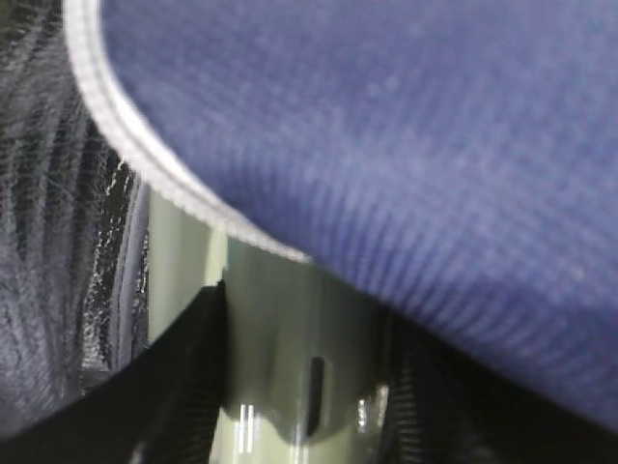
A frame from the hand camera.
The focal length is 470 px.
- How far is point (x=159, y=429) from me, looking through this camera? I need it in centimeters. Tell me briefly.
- Depth: 6.5 cm.
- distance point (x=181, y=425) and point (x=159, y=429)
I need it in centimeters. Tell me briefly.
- Around 1.1 cm.
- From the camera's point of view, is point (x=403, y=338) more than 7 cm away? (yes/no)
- yes
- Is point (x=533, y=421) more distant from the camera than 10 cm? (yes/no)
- no
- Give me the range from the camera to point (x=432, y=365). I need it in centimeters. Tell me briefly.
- It's roughly 8.1 cm from the lens.
